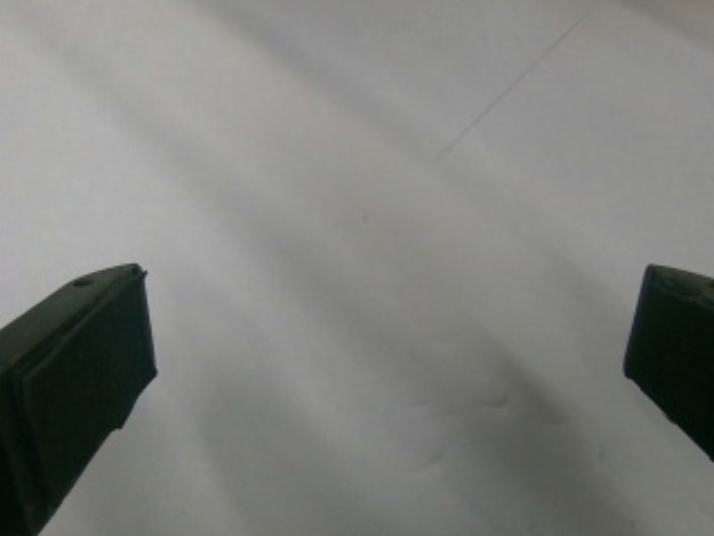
Looking at the point at x=186, y=467 and the point at x=320, y=106, what sits nearer the lens is the point at x=186, y=467.
The difference in camera distance, the point at x=681, y=81 minus the point at x=632, y=336, is 0.067 m.
The distance from the camera to the point at x=103, y=327 is 0.073 m.
The distance of the point at x=373, y=74 from the point at x=632, y=336 is about 0.106 m.
The depth of the point at x=373, y=74 is 0.152 m.
The point at x=79, y=45 has a depth from the camera of 0.152 m.
Going straight from the point at x=103, y=327 to the point at x=320, y=106 covers 0.097 m.
